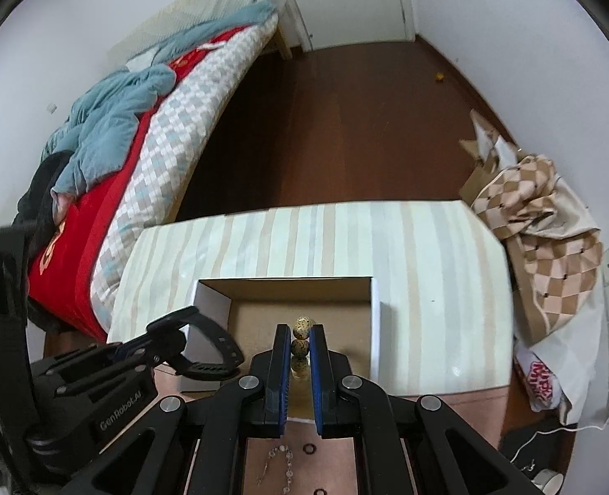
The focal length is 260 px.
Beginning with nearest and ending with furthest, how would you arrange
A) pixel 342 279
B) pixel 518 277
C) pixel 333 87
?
1. pixel 342 279
2. pixel 518 277
3. pixel 333 87

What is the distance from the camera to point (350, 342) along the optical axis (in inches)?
9.46

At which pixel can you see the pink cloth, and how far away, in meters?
[343, 474], 0.177 meters

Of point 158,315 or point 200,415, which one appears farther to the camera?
point 158,315

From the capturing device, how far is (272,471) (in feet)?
0.634

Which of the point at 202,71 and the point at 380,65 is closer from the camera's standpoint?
the point at 202,71

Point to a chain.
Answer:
[289,474]

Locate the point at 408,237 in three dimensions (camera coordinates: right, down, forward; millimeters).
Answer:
(118, -12, 273)

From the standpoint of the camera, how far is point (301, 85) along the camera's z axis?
52.52 inches

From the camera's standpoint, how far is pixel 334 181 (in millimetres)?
913

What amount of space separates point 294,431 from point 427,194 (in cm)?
81.5

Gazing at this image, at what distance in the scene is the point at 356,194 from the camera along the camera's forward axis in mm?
861

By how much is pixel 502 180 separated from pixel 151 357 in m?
0.707

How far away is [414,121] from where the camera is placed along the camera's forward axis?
966 mm

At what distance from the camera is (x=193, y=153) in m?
0.554

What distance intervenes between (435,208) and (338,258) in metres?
0.135

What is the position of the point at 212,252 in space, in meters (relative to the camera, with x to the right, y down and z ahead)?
(-0.129, 0.006, 0.342)

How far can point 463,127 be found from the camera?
35.18 inches
